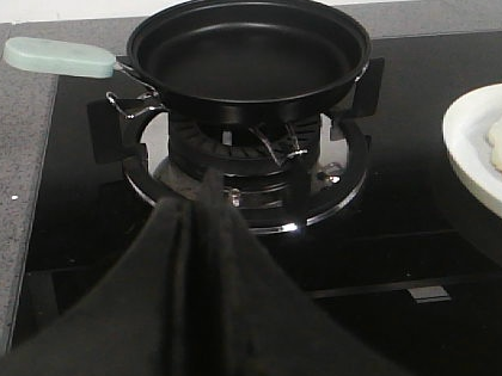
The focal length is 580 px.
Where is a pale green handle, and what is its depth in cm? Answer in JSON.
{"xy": [59, 57], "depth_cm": 33.7}
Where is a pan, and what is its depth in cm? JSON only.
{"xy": [249, 62], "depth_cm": 43.5}
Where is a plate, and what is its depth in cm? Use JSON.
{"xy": [469, 134], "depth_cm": 43.6}
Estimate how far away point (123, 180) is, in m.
0.415
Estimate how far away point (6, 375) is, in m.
0.057
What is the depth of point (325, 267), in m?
0.344
